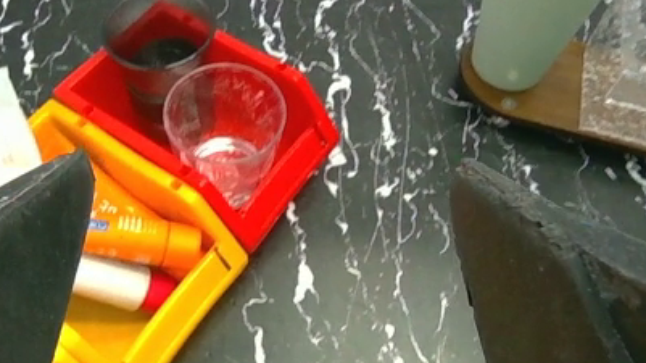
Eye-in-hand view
[request] In the photo, is the dark cup right or left of the wooden tray near (550, 107)?
(A) right
(B) left
[reply] (B)
[request] Would a 18 cm advance along the gripper axis move the fingertips beyond the level of the dark cup?
(A) Yes
(B) No
[reply] (B)
[request] would the gripper's fingertips end up short of the wooden tray near (550, 107) after going 10 cm forward?
(A) Yes
(B) No
[reply] (A)
[request] To get the dark cup to the wooden tray near (550, 107), which way does it have to go in the frame: down or up?
(A) down
(B) up
[reply] (A)
